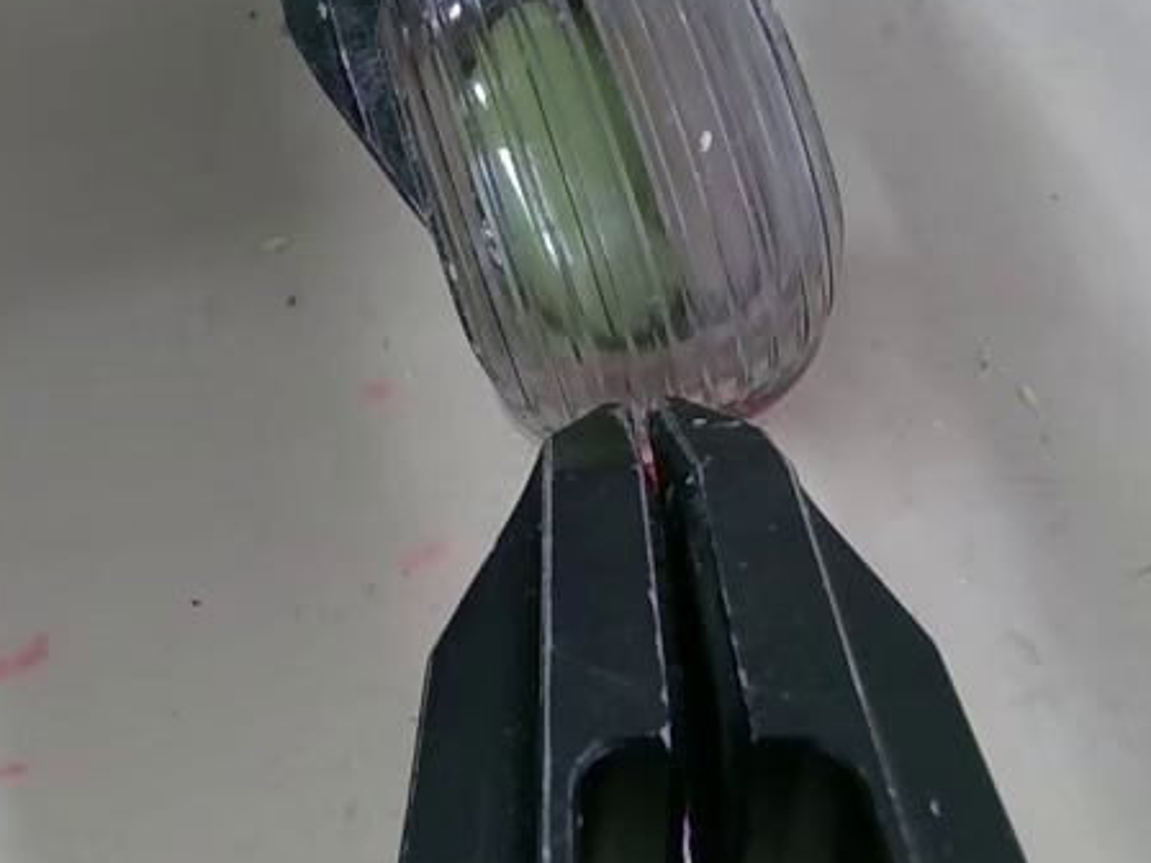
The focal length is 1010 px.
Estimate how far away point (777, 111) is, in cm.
13.0
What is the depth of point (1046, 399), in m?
0.192
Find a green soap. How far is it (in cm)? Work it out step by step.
Pixel: (589, 255)
Endpoints: (504, 16), (622, 341)
Apparent span = √((622 - 504)² + (341 - 16)²) = 346 px
Real span ≈ 4.5 cm
Depth = focal length × real span / apparent span = 1010 × 4.5 / 346 = 13.1 cm
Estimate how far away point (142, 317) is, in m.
0.219
